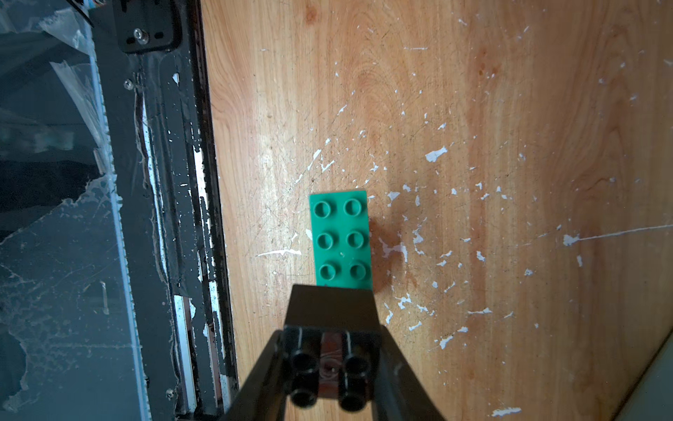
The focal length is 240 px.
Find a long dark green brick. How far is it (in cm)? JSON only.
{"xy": [340, 237], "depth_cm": 12.9}
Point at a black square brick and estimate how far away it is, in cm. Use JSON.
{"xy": [333, 306], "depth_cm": 8.6}
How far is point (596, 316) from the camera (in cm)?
22.0
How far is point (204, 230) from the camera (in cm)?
27.5
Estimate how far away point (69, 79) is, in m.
0.275
